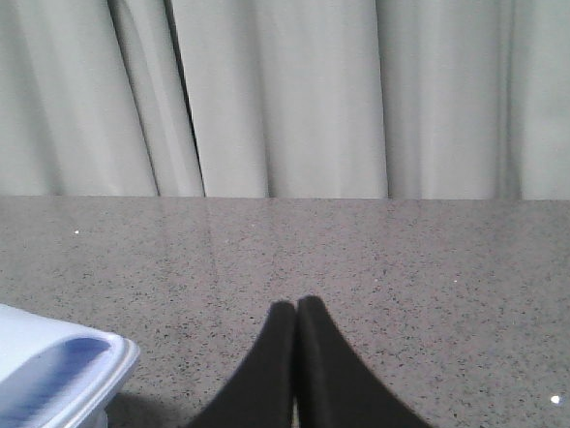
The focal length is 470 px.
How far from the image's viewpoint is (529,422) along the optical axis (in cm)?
29.4

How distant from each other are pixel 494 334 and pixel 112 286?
358 mm

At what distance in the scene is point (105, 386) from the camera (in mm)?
235

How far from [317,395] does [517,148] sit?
1.974 feet

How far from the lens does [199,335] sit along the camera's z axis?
0.402 meters

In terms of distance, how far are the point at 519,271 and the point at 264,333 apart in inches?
16.57

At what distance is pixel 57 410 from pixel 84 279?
1.014 ft

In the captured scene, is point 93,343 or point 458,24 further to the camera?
point 458,24

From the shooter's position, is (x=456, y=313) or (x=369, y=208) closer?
(x=456, y=313)

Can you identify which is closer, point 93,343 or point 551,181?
point 93,343

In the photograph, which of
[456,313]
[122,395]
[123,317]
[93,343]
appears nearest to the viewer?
[93,343]

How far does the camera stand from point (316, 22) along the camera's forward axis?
0.582 meters

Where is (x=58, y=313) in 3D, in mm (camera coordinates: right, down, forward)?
(-210, 92, 451)

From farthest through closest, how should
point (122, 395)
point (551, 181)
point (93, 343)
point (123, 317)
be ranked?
point (551, 181)
point (123, 317)
point (122, 395)
point (93, 343)

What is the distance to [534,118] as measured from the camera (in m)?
0.564

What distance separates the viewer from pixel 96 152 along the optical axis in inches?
28.29

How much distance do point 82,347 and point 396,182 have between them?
479mm

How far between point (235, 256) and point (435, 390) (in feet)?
0.866

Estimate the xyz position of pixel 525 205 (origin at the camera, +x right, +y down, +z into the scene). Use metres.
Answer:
(0.297, -0.010, 0.581)

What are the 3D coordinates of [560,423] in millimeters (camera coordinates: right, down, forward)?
(170, 129, 291)

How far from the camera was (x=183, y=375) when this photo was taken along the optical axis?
1.183 ft

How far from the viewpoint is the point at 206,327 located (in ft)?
1.347

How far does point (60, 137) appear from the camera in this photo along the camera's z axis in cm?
74.3
